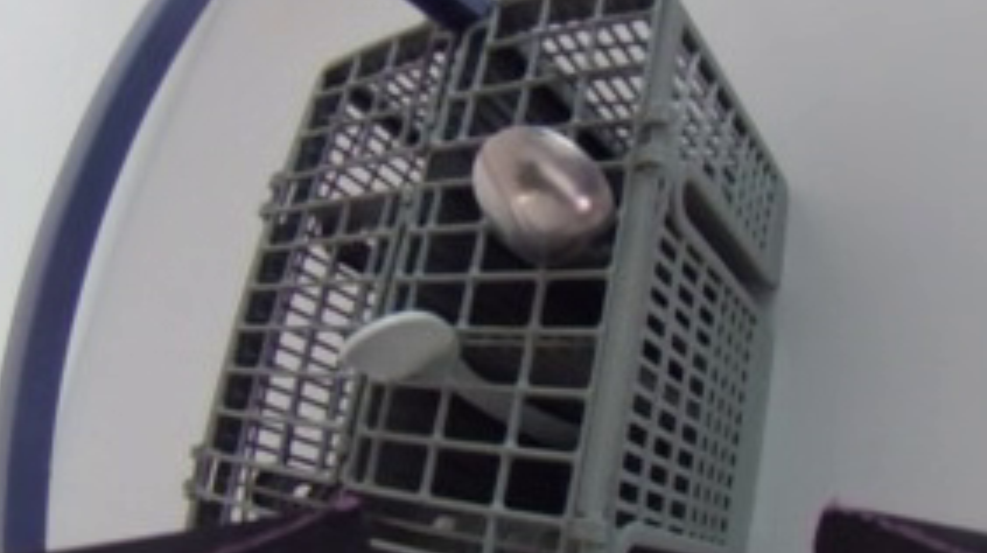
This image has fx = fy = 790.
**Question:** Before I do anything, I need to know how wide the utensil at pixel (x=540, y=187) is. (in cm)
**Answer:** Approx. 3 cm.

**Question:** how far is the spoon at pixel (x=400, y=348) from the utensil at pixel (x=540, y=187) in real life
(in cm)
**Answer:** Approx. 5 cm.

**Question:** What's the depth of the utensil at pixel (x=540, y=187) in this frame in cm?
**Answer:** Approx. 18 cm.

